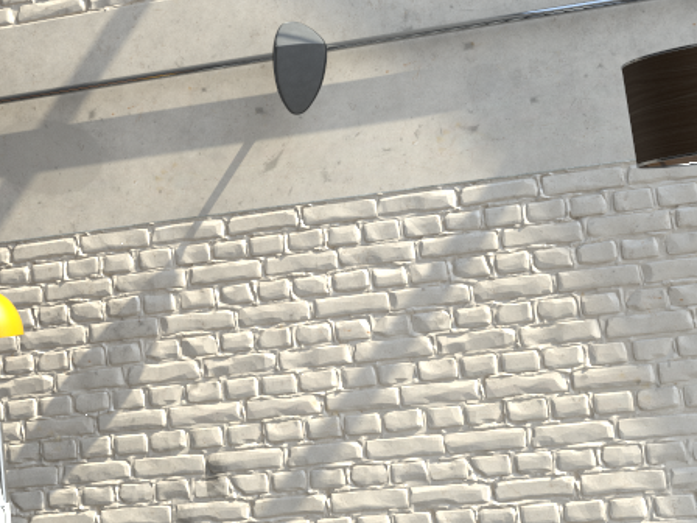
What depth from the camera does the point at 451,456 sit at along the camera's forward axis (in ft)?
15.0

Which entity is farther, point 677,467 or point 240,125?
point 240,125

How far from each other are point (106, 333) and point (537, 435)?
1.50m

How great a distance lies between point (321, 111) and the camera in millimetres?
4656

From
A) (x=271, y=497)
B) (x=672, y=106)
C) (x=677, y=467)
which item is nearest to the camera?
(x=672, y=106)

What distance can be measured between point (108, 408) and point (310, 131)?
1.19m

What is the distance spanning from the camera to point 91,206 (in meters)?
4.85

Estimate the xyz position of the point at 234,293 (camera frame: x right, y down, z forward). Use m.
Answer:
(-0.39, 0.11, 4.74)

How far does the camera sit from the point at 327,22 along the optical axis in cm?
464

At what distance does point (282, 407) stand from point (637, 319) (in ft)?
3.91

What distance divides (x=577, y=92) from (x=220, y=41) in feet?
4.06

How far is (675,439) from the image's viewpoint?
4.42 meters

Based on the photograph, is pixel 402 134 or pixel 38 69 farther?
pixel 38 69

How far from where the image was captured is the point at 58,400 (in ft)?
16.0

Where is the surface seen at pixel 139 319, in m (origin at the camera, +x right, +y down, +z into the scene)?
(-0.73, 0.20, 4.82)

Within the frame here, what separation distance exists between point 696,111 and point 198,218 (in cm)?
193

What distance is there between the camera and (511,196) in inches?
178

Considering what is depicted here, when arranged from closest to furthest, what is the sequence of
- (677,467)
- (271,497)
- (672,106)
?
(672,106) < (677,467) < (271,497)

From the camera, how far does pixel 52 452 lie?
490 cm

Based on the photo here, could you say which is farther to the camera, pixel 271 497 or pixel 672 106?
pixel 271 497

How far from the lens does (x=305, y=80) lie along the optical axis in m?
4.42

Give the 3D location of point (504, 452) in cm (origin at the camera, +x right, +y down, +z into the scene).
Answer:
(49, 59, 454)

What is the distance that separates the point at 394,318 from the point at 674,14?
1334 millimetres
